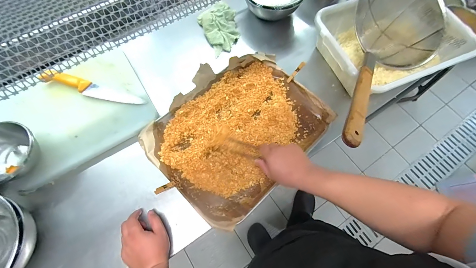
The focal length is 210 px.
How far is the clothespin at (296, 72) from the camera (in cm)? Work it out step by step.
Edge pixels: (305, 62), (286, 82)
Real span ~ 8.4 cm
Apparent span = sqrt((305 - 286)**2 + (82 - 62)**2) = 28 px
Depth = focal length * real span / apparent span = 210 * 8.4 / 28 = 63.0 cm
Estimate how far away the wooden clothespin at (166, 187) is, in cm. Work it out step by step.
Edge pixels: (154, 192), (175, 182)
Real span ~ 5.7 cm
Apparent span = sqrt((175 - 154)**2 + (192 - 182)**2) = 23 px
Depth = focal length * real span / apparent span = 210 * 5.7 / 23 = 52.0 cm
